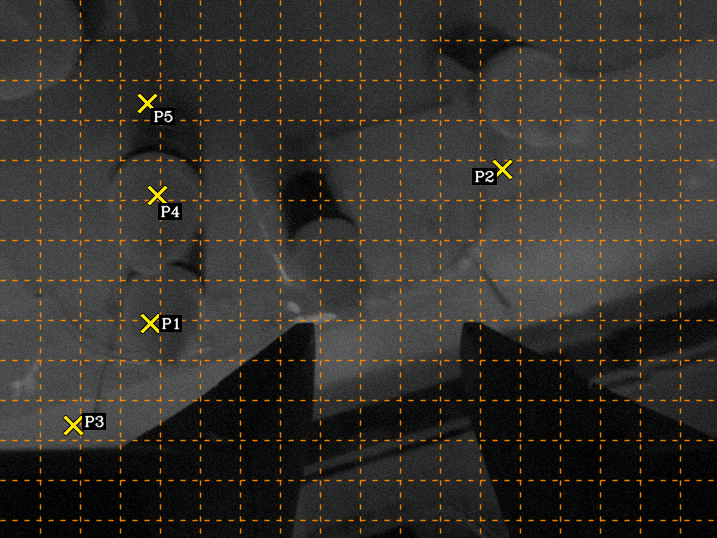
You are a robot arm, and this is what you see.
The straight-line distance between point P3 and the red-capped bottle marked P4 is 13.0 cm.
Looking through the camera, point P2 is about 15.5 cm away.
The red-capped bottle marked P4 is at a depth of 9.4 cm.
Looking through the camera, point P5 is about 11.6 cm away.
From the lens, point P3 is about 17.9 cm away.
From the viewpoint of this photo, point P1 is 10.4 cm away.
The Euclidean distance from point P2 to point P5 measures 10.5 cm.
